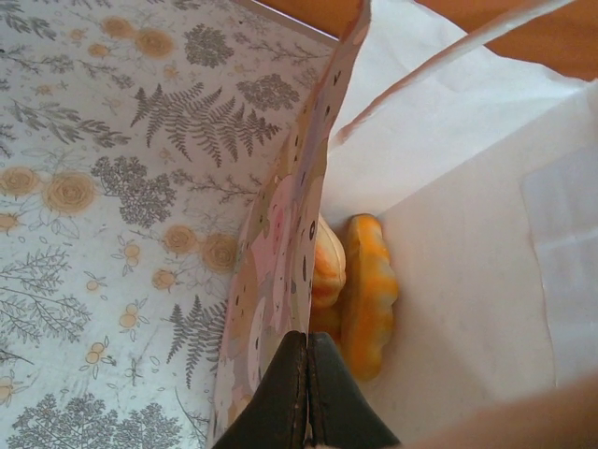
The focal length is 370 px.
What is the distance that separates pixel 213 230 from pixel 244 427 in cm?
31.5

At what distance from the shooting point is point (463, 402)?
18.0 cm

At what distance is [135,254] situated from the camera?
32.7 centimetres

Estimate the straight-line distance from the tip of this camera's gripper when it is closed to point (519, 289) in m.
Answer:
0.130

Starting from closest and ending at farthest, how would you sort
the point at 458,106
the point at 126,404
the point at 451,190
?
the point at 458,106 < the point at 451,190 < the point at 126,404

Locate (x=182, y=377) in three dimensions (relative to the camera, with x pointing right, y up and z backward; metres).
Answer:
(-0.099, -0.131, -0.308)

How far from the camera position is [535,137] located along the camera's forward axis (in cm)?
17.4

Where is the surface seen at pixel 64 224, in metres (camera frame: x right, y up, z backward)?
(-0.206, 0.000, -0.317)

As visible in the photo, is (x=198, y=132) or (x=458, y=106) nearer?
(x=458, y=106)

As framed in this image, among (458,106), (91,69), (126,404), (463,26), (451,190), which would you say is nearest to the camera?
(458,106)

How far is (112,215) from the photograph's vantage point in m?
0.332

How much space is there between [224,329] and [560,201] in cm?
25.4

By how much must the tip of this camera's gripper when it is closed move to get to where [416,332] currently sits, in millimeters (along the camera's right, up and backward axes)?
(68, -32, -122)

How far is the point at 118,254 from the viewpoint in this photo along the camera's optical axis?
0.323m

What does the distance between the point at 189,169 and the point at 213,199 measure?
40mm

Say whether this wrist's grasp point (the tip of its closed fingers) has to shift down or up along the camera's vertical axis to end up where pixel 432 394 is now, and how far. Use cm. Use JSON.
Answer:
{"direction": "down", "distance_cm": 5.9}

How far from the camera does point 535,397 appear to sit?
0.156 metres

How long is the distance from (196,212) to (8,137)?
178 mm

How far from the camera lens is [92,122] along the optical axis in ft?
1.162

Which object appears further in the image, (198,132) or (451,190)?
(198,132)

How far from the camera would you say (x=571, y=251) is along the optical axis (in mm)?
158

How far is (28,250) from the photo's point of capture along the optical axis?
30.3 centimetres

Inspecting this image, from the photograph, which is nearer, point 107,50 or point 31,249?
point 31,249

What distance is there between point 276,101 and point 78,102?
20.6 cm

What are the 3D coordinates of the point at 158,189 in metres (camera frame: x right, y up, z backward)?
(-0.137, 0.033, -0.353)

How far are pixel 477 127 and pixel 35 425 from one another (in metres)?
0.358

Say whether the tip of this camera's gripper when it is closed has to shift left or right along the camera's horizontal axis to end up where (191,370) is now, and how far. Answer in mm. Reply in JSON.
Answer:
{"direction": "left", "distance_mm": 95}
